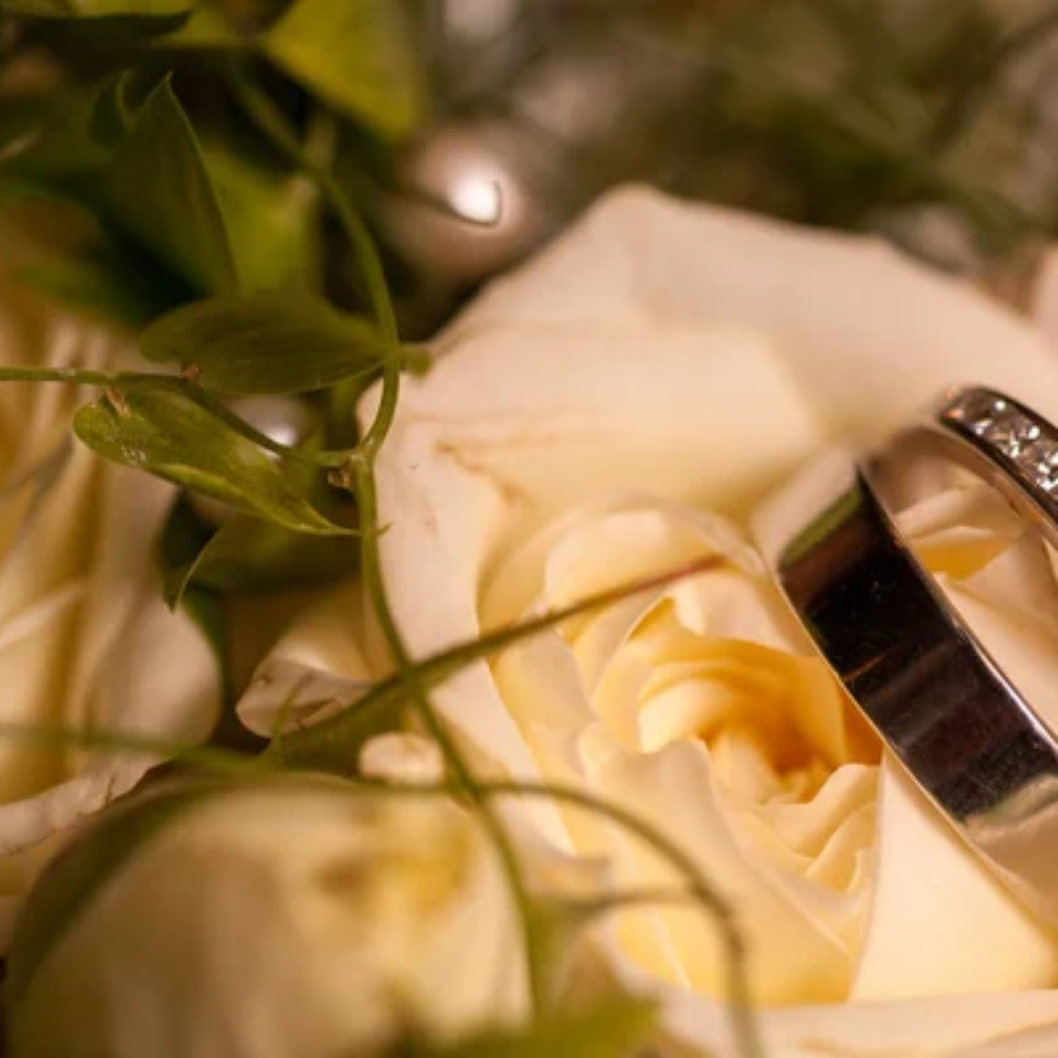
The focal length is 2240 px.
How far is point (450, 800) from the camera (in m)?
0.073
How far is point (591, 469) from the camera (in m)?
0.087
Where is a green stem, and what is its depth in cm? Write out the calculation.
Pixel: (366, 482)
Edge pixels: (239, 62), (540, 1006)
Size in the image = sqrt((540 - 239)**2 + (1006 - 62)**2) = 991 px
Real size ~ 3.6 cm
Depth = focal length * real size / size in the image = 2240 * 3.6 / 991 = 8.1 cm
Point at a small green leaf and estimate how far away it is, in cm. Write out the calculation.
Pixel: (197, 453)
Edge pixels: (85, 406), (347, 530)
Size in the image = sqrt((347 - 85)**2 + (530 - 406)**2) = 290 px
Real size ~ 1.0 cm
Depth = focal length * real size / size in the image = 2240 * 1.0 / 290 = 7.7 cm
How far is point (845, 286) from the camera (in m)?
0.095
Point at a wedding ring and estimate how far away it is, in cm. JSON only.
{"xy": [977, 694], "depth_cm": 8.0}
